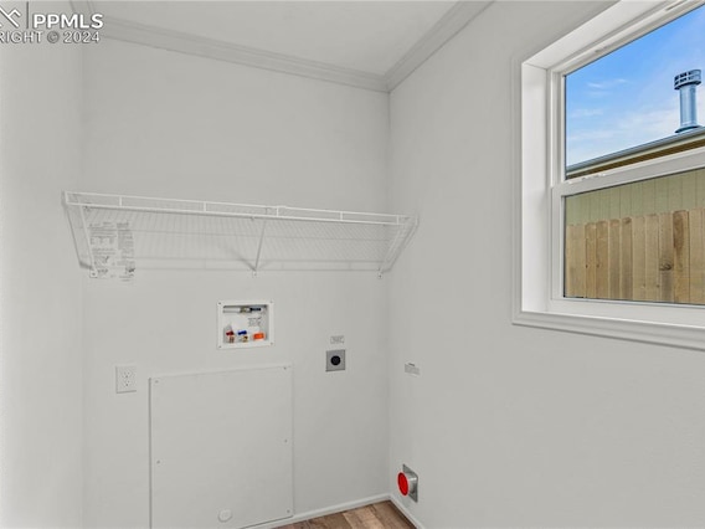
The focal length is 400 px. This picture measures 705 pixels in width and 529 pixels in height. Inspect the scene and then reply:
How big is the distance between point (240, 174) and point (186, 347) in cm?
87

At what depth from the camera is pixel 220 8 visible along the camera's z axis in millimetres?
1616

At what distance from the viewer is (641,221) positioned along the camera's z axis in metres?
1.17

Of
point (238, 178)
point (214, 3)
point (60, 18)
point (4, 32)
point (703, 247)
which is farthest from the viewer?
point (238, 178)

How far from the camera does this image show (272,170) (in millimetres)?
2010

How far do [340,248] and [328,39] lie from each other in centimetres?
102

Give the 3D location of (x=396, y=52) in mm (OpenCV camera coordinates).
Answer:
(218, -1054, 1973)

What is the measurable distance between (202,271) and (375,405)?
3.91 feet

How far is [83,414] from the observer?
1660mm

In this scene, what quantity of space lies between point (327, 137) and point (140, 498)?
1950 mm

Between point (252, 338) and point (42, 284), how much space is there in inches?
38.4

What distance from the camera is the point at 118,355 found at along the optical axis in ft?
5.64

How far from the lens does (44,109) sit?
115cm

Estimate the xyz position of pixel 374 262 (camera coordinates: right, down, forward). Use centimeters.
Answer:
(12, -1, 224)

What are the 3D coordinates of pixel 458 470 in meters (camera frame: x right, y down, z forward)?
(0.45, 0.88, 1.70)

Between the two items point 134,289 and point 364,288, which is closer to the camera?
point 134,289

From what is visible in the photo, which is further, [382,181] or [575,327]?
[382,181]

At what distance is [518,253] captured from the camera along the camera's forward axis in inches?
55.3

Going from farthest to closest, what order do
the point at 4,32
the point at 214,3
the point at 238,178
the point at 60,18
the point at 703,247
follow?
the point at 238,178 > the point at 214,3 > the point at 60,18 > the point at 703,247 > the point at 4,32

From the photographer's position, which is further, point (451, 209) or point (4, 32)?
point (451, 209)

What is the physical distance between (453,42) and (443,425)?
5.53 feet

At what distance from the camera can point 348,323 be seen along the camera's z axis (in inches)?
85.6

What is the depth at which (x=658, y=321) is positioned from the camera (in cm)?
112
